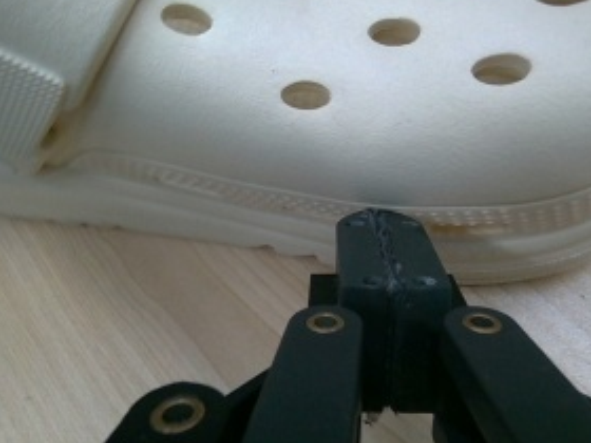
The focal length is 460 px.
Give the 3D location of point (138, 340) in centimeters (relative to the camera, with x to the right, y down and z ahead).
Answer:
(-5.1, 3.9, 15.6)

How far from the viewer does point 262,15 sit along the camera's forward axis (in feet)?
0.344

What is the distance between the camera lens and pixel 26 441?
15.5 centimetres

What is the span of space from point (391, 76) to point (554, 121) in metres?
0.033

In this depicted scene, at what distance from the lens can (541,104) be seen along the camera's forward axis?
82mm

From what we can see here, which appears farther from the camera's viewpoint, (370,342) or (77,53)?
(77,53)

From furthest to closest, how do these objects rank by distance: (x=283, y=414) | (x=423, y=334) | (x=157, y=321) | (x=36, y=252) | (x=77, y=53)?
(x=36, y=252) > (x=157, y=321) > (x=77, y=53) > (x=423, y=334) > (x=283, y=414)

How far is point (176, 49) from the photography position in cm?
10.2

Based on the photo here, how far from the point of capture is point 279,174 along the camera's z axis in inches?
4.08

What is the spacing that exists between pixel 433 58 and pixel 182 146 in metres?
0.072

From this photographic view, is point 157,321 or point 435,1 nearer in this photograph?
point 435,1

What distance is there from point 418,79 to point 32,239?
0.532ft

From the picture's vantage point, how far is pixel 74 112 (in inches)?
5.37

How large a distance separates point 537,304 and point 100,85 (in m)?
0.132

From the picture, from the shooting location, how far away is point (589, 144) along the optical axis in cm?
10.0

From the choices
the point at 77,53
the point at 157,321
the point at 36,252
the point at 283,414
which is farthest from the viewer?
the point at 36,252

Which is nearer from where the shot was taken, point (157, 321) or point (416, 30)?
point (416, 30)

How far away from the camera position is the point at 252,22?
104mm

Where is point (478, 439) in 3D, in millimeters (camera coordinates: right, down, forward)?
(26, 31, 63)

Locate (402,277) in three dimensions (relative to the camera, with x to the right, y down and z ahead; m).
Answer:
(0.018, 0.010, 0.077)

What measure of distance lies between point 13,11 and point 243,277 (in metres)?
0.091

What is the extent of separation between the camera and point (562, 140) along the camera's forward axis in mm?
86

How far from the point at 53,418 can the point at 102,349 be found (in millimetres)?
26
